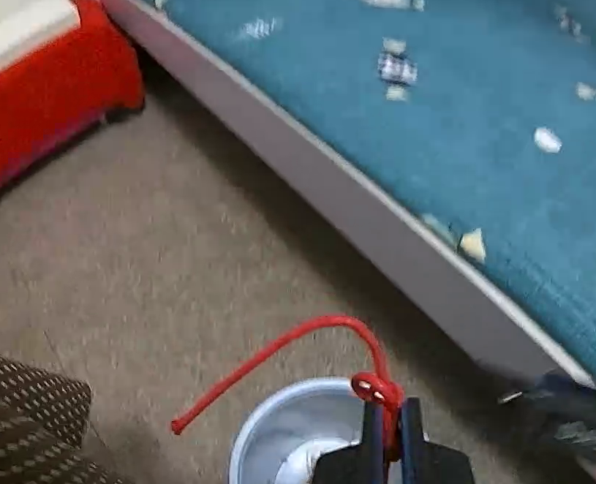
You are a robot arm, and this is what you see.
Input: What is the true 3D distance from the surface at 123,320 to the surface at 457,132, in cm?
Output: My estimate is 73.9 cm.
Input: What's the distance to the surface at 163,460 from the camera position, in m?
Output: Roughly 0.734 m from the viewpoint.
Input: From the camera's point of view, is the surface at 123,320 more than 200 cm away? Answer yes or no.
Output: No.
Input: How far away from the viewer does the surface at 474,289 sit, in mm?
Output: Roughly 472 mm.
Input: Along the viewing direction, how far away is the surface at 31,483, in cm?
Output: It's about 19.1 cm away.
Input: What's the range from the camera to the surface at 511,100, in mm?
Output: Maybe 618 mm.
